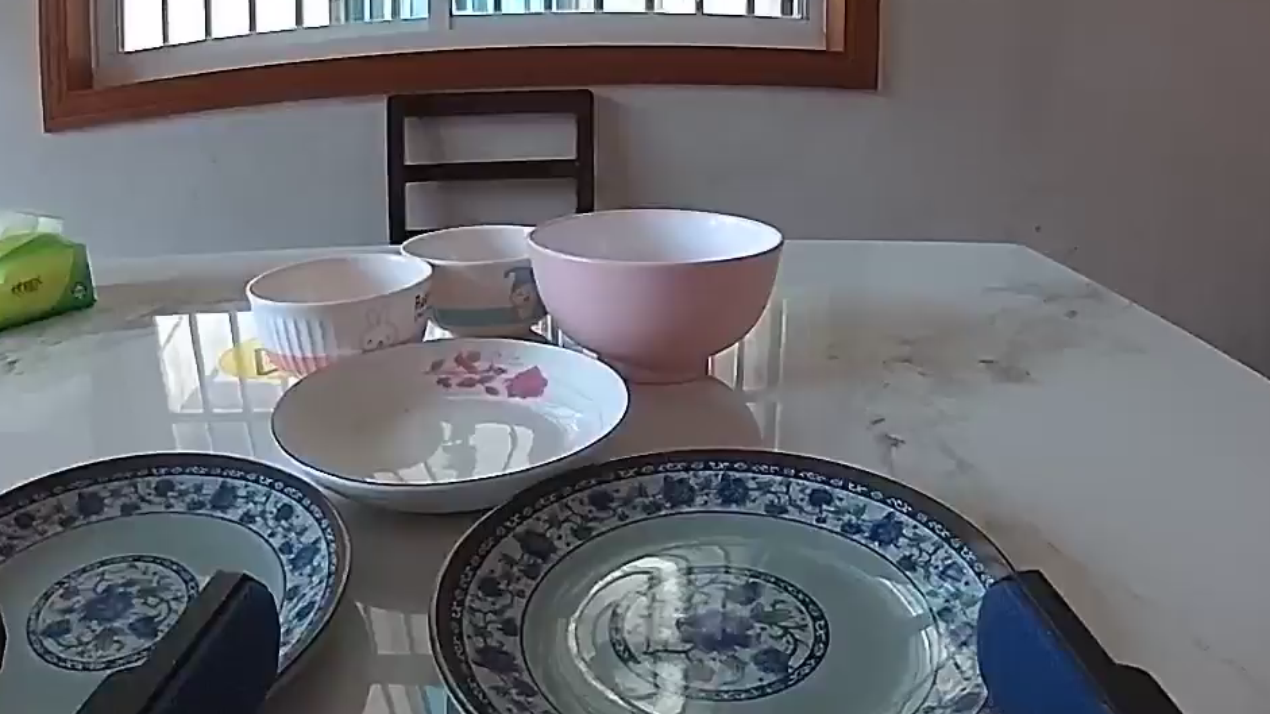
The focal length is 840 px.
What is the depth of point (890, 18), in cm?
136.5
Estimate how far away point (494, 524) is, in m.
0.293
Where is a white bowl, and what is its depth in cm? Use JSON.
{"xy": [373, 317], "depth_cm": 44.4}
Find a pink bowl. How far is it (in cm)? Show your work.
Position in the image: (657, 293)
Edge pixels: (541, 296), (769, 296)
Apparent size = 769 - 541 = 228 px
Actual size ≈ 12.9 cm
Distance from the camera = focal length · actual size / apparent size = 840 · 12.9 / 228 = 47.5 cm
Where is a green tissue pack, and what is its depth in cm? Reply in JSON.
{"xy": [20, 269], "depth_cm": 58.2}
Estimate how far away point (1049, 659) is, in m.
0.087
